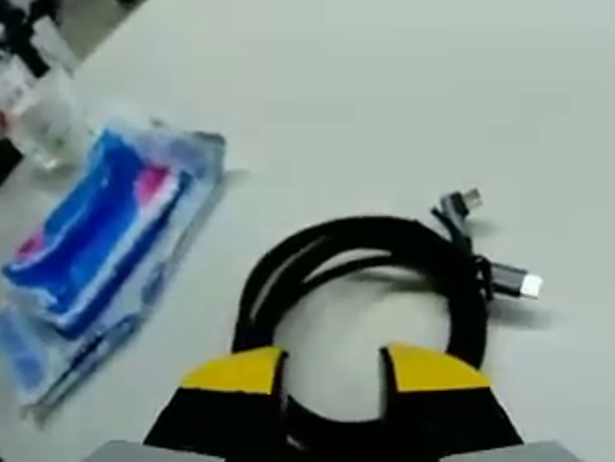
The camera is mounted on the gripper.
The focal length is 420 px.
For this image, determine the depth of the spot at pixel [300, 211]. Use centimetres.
22.0

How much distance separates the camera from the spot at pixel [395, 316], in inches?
6.6

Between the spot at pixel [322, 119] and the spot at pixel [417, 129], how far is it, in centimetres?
6.4

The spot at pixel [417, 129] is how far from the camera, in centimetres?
21.9

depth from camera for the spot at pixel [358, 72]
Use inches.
10.6

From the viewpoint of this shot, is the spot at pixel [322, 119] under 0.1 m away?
Nope.

